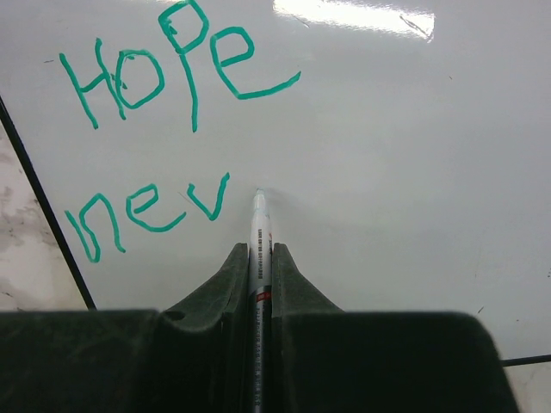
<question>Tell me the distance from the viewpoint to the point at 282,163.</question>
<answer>Roughly 19 cm.</answer>
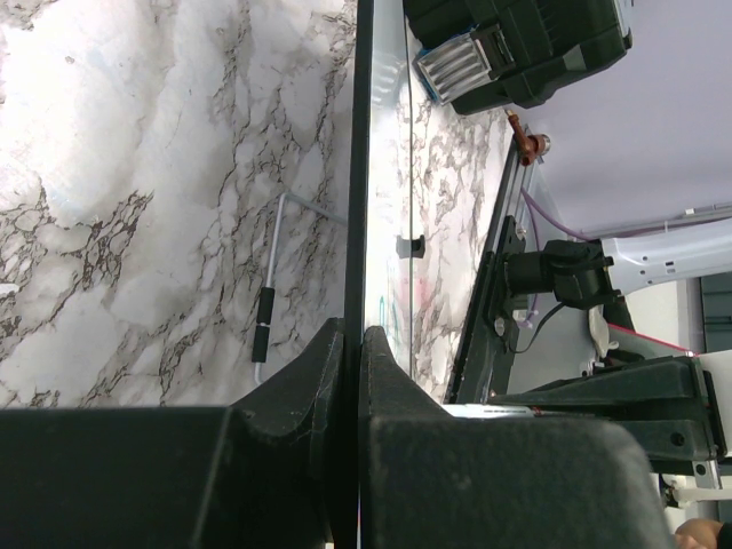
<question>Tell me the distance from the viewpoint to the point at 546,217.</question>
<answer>Roughly 88 cm.</answer>
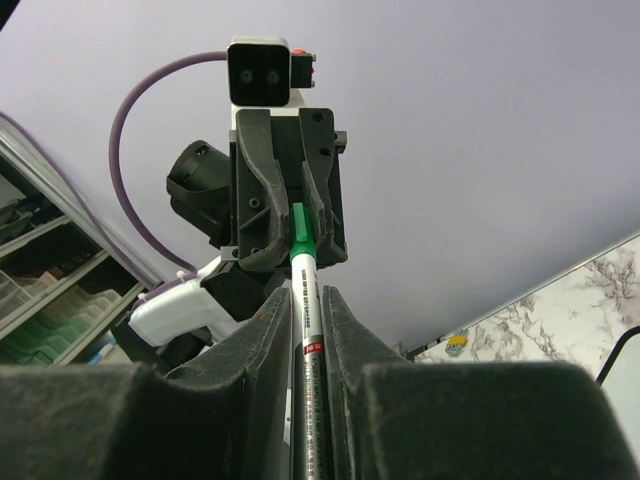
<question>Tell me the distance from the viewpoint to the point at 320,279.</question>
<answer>Roughly 77 cm.</answer>
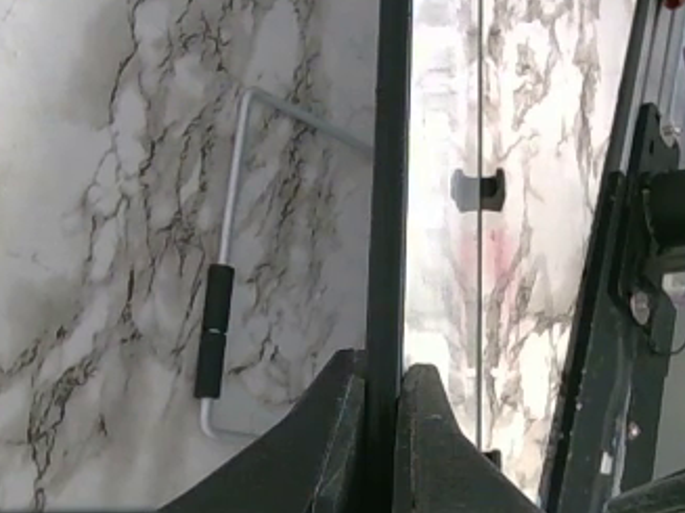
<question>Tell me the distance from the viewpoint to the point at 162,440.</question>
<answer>Roughly 31 cm.</answer>
